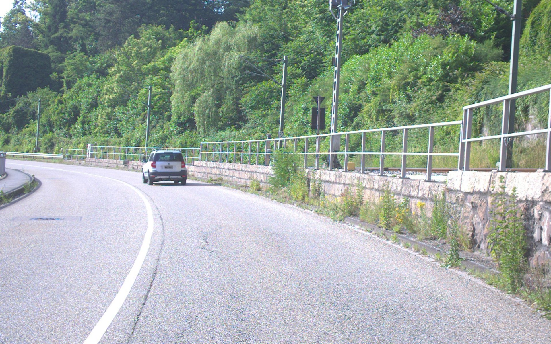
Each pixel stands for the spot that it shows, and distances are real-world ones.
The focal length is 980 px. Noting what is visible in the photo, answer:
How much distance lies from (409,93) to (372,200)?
30741 mm

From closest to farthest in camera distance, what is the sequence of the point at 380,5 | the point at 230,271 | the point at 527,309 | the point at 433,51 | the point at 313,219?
the point at 527,309 < the point at 230,271 < the point at 313,219 < the point at 433,51 < the point at 380,5

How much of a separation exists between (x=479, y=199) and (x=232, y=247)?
4.01m

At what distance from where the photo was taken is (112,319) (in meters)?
9.10

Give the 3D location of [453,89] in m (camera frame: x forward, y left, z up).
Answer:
(49.62, -9.10, 3.96)

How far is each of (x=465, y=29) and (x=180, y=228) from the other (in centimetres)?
4192

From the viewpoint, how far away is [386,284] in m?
11.4

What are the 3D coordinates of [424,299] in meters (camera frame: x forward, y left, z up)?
(10.39, -1.59, -1.38)

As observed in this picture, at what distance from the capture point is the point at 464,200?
15.4 m

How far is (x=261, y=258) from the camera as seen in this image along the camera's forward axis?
14.4 metres

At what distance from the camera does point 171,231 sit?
61.9 feet

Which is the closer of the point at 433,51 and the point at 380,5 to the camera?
the point at 433,51

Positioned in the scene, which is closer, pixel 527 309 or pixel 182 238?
pixel 527 309

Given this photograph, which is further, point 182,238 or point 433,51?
point 433,51

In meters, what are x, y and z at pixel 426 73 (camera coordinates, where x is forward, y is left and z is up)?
(51.16, -7.93, 4.90)

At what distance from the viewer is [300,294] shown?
35.2 ft

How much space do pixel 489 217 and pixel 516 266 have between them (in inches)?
136

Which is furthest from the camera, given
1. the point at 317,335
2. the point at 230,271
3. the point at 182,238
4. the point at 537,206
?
the point at 182,238

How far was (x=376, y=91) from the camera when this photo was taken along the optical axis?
6084cm

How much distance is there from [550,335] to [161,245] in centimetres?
897

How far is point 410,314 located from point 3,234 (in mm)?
10737

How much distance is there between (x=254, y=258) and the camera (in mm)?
14361

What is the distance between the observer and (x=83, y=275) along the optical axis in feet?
40.6
